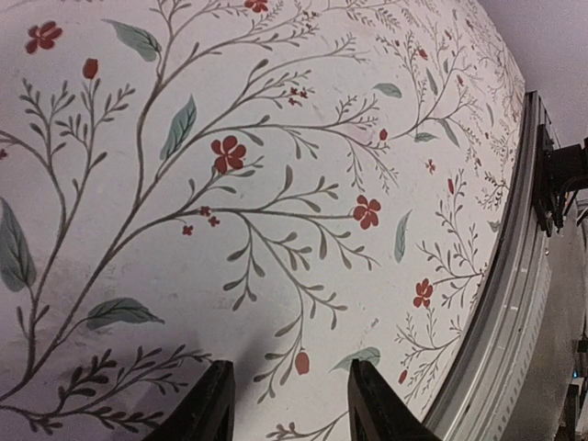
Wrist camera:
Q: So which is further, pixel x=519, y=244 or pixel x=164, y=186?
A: pixel x=519, y=244
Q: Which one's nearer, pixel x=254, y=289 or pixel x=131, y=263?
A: pixel x=131, y=263
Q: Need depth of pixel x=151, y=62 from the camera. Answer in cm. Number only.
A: 10.7
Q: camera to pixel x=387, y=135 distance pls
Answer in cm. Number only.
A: 16.8
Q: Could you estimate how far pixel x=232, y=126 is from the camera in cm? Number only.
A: 12.2
